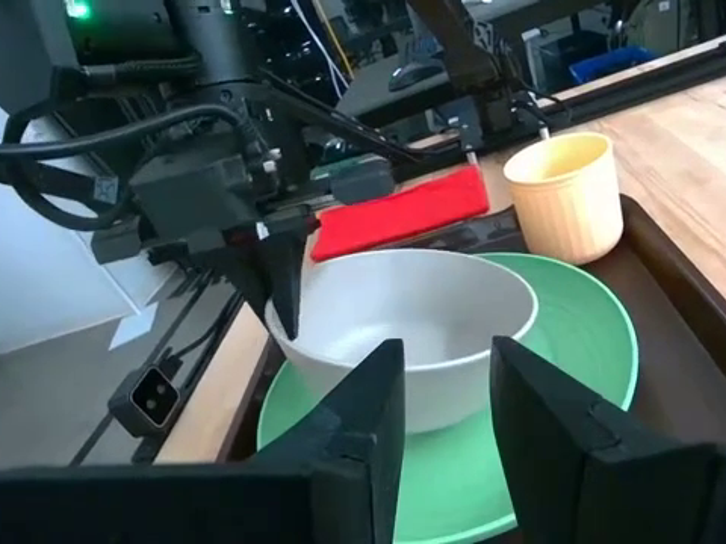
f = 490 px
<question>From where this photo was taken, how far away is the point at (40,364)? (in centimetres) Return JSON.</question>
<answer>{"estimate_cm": 326.6}</answer>
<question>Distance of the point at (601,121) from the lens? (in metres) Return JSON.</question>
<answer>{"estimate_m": 0.653}</answer>
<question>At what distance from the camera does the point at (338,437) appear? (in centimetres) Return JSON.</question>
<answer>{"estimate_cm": 6.3}</answer>
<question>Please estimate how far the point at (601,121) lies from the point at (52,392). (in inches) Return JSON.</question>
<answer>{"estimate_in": 124.2}</answer>
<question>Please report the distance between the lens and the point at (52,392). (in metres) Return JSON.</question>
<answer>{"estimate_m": 2.855}</answer>
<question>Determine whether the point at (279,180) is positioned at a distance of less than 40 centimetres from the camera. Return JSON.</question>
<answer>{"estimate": true}</answer>
